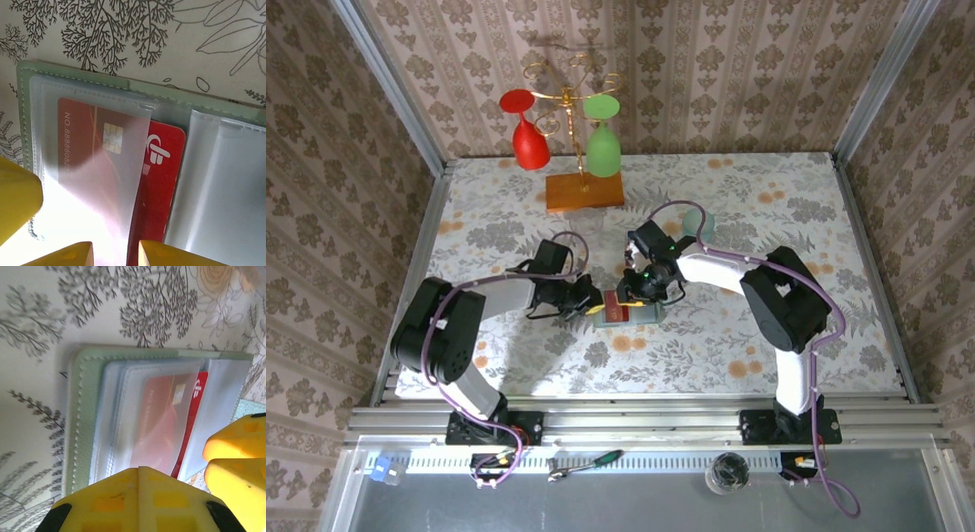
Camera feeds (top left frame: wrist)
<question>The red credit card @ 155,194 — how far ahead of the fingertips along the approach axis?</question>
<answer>I'd say 17 millimetres.</answer>
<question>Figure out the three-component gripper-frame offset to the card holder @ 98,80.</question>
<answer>It's 7 millimetres left, 54 millimetres up and 38 millimetres forward.</answer>
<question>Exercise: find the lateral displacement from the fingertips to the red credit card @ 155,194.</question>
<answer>Looks like 15 millimetres right.</answer>
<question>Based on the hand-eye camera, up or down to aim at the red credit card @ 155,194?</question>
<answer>Direction: up.</answer>
